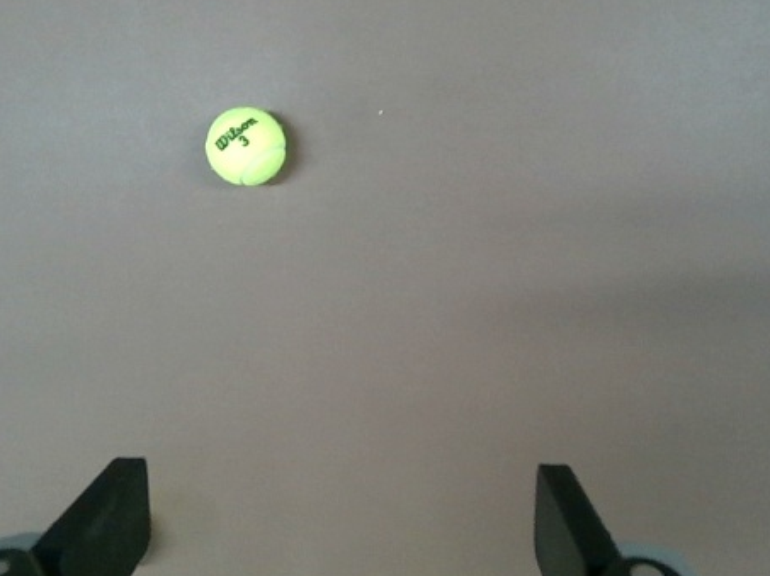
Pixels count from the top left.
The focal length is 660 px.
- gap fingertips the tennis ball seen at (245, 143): 44cm.
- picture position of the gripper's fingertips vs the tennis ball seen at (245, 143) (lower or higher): Lower.
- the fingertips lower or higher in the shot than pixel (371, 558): Higher.
